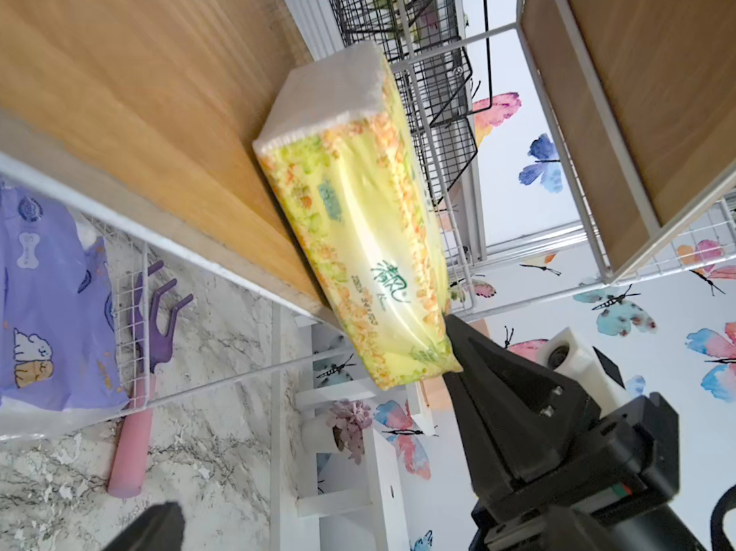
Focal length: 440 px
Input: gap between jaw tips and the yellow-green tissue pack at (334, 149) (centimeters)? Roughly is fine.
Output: 10 cm
